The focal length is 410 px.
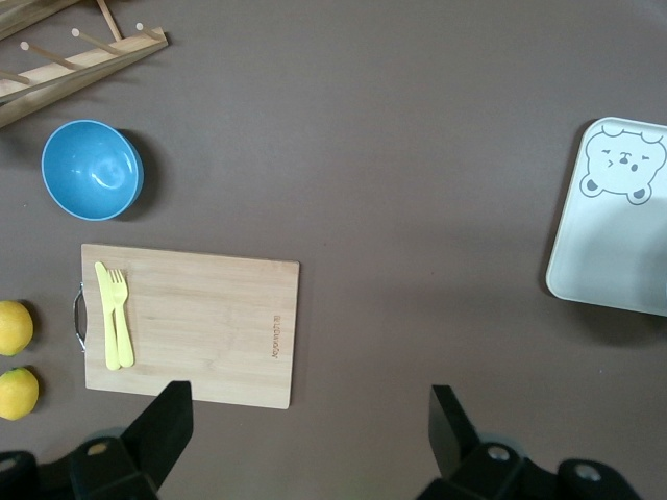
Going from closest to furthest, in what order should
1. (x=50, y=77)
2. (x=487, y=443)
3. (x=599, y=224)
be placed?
(x=487, y=443) < (x=50, y=77) < (x=599, y=224)

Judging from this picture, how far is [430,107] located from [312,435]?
1.780 feet

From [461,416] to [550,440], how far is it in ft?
2.162

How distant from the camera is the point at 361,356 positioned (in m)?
0.635

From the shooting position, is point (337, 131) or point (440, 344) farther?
point (440, 344)

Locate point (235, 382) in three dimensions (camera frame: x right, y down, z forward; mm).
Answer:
(-161, 203, 637)

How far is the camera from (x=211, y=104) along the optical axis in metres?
0.577

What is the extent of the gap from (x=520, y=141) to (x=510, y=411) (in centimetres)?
42.1

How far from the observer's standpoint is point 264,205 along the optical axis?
0.599 m

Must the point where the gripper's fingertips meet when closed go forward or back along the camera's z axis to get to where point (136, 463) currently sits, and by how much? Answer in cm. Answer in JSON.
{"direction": "back", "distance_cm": 5.2}

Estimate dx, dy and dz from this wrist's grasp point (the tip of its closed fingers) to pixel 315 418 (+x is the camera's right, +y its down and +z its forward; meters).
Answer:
(-0.025, 0.204, 0.491)

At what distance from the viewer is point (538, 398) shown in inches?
25.15

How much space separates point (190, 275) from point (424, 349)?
378 millimetres

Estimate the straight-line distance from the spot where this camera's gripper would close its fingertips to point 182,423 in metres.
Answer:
0.049

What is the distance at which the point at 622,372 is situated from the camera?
62.8cm

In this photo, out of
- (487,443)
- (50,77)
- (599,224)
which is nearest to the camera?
(487,443)

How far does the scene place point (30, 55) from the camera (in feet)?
1.881

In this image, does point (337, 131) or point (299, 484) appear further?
point (299, 484)

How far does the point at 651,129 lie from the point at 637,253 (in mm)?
177

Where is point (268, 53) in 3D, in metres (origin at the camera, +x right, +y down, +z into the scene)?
(-0.096, -0.282, 0.563)

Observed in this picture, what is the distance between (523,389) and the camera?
25.08 inches

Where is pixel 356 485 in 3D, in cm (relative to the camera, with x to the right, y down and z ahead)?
(3.4, 38.9, 67.4)

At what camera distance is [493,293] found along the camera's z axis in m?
0.614

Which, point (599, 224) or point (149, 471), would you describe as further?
point (599, 224)

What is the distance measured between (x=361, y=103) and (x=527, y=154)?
0.824ft

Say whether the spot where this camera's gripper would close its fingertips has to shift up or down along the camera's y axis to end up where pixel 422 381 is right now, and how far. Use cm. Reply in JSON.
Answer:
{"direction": "down", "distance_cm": 14.0}

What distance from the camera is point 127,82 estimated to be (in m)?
0.575
